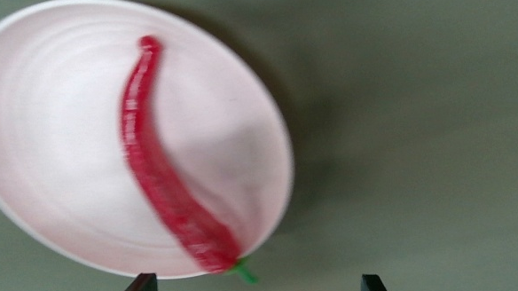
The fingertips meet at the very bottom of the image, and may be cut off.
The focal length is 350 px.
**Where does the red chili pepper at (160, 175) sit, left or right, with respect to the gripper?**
left

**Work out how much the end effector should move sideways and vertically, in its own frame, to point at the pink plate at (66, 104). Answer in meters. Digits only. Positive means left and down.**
(0.124, -0.087)

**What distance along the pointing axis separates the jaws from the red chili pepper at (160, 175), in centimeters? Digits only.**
6.4

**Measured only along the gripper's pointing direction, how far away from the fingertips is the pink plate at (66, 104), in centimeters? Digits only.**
5.7

